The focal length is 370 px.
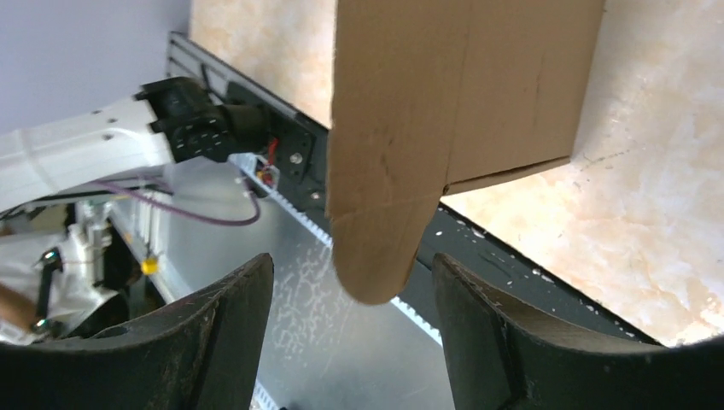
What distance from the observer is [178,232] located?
0.771 metres

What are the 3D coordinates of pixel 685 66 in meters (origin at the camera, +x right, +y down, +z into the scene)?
(0.201, -0.088, 0.227)

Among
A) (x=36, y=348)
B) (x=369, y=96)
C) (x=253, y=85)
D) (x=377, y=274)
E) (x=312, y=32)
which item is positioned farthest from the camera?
(x=253, y=85)

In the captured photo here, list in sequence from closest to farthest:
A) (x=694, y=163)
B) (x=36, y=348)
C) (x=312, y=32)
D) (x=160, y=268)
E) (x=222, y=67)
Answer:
(x=36, y=348) → (x=694, y=163) → (x=312, y=32) → (x=222, y=67) → (x=160, y=268)

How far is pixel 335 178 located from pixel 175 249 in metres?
0.803

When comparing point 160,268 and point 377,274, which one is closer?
point 377,274

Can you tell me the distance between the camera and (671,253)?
9.75 inches

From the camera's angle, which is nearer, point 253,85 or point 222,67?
point 253,85

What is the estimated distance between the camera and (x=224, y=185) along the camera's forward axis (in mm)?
609

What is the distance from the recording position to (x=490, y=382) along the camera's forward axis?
0.084 meters

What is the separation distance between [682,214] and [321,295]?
383 millimetres

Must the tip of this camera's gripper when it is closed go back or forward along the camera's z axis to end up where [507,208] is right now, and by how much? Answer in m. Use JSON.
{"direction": "forward", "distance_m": 0.167}

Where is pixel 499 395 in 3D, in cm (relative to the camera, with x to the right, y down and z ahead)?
(2.9, 4.0, 7.8)

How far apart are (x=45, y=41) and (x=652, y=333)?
0.791 m

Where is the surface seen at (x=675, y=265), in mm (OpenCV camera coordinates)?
(213, 39, 247)

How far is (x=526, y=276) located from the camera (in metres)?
0.314

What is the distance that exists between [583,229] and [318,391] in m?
0.428

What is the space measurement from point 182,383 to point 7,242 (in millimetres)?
1588

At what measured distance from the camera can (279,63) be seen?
47.5 cm

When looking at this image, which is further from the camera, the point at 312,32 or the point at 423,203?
the point at 312,32

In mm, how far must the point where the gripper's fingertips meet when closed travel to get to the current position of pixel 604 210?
219

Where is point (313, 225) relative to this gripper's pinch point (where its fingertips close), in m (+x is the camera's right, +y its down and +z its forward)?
(-0.059, 0.003, 0.329)

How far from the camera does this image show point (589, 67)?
25.7 cm

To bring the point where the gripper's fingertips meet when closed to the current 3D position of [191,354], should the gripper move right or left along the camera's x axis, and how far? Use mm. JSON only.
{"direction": "left", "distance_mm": 31}

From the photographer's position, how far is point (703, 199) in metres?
0.233

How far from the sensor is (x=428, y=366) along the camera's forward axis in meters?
0.395
